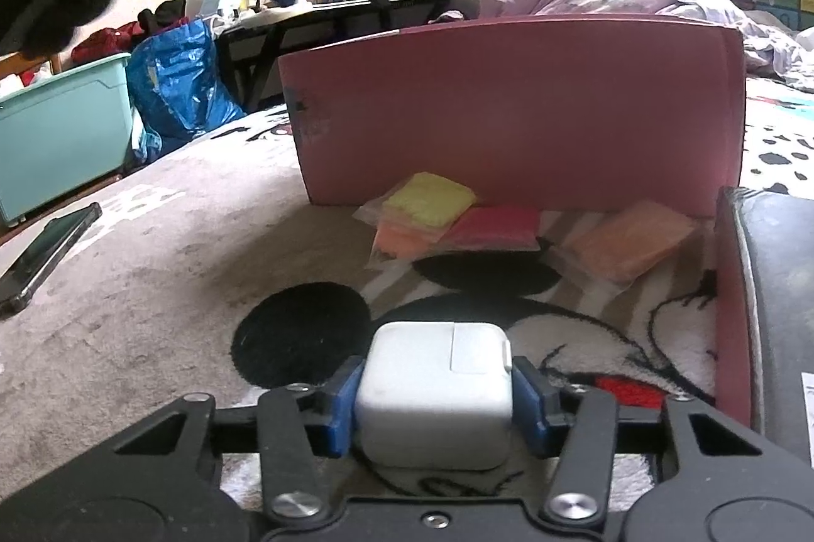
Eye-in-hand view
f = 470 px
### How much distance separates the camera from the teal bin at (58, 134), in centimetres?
I'd say 81 centimetres.

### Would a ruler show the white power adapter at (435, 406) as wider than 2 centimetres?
Yes

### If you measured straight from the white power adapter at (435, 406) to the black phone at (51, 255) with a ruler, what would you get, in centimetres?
About 36 centimetres.

